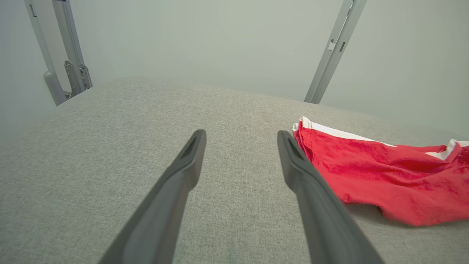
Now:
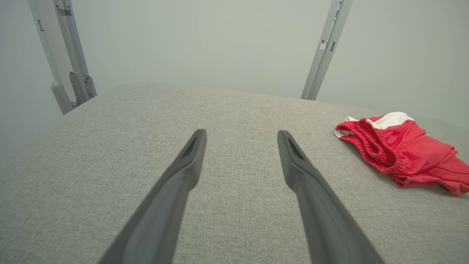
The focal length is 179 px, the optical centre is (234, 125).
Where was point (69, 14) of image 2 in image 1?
[64, 0]
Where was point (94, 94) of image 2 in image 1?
[90, 85]
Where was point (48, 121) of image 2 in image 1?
[40, 112]
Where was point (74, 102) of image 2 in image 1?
[69, 92]
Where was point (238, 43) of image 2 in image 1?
[242, 38]
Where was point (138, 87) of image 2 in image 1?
[131, 82]
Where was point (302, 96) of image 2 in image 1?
[305, 99]
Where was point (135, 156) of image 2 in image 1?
[116, 167]
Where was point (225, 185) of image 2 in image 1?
[217, 208]
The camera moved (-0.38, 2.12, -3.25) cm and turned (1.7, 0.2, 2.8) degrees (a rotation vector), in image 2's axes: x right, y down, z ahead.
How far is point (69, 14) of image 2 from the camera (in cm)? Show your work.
Same point in image 1: (64, 0)
Lens distortion: too large to triangulate
Estimated depth ~ 65.3 cm
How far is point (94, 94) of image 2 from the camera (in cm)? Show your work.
Same point in image 1: (90, 85)
Lens distortion: small
With the camera's turn undone = (90, 85) rotated by (-1.7, -0.2, -2.8) degrees = (88, 97)
Disparity in x = 88 - 94 = -6 px, too small to triangulate
Estimated depth ~ 83.5 cm
